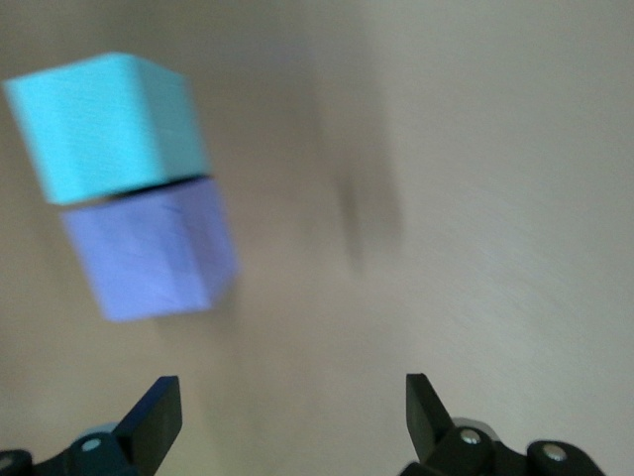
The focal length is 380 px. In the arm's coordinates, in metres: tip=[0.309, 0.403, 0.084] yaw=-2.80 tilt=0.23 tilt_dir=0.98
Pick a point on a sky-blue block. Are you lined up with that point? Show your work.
Sky-blue block: at (106, 121)
Spot straight below the gripper: (326, 298)
Gap right in the image: about -0.093 m
Gap up in the image: about 0.109 m
Image right, in the arm's axes = (cos(yaw), sin(yaw)) = (cos(-2.80), sin(-2.80)) = (-0.942, -0.335)
Image up, in the arm's axes = (-sin(yaw), cos(yaw)) = (0.335, -0.942)
Move = gap right * image right + gap up * image up = -0.093 * (-0.942, -0.335) + 0.109 * (0.335, -0.942) = (0.124, -0.072) m
Goal = tip + move = (0.309, 0.403) + (0.124, -0.072) = (0.433, 0.331) m
Distance to move = sqrt(0.124^2 + (-0.072)^2) = 0.143 m
Lined up (within 0.02 m)? 0.143 >= 0.02, so no
